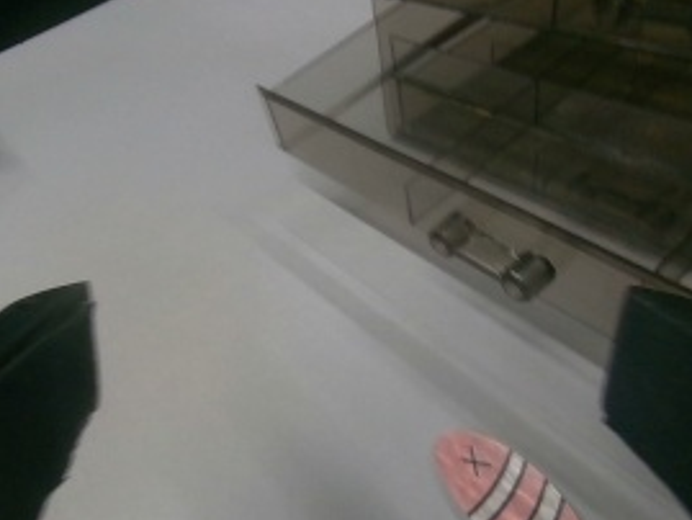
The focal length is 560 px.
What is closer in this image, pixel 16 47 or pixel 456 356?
pixel 456 356

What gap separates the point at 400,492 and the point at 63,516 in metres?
0.110

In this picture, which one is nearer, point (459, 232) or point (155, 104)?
point (459, 232)

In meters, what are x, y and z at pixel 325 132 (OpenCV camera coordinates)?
(-0.008, -0.044, 0.198)

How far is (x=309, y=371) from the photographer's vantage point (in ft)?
0.650

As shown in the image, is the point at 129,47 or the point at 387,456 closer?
the point at 387,456

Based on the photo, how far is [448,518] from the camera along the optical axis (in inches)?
6.19

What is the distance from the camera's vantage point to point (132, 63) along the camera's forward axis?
0.418 meters

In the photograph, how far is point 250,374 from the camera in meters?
0.201

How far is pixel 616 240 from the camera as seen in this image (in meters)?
0.214

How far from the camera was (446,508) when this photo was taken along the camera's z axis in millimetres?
159

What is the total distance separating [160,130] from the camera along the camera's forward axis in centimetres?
33.9

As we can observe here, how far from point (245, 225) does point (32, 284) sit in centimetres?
10.8

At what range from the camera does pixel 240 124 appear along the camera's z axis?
325 mm

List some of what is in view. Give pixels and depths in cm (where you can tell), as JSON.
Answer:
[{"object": "smoky transparent plastic drawer box", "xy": [634, 124]}, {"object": "pink striped fish-shaped sticker", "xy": [531, 510], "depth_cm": 15.5}]

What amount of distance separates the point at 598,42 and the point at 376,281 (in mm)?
109

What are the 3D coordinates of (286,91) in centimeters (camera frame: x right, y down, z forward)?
(-2.3, -6.5, 21.8)

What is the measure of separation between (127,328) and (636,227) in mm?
198
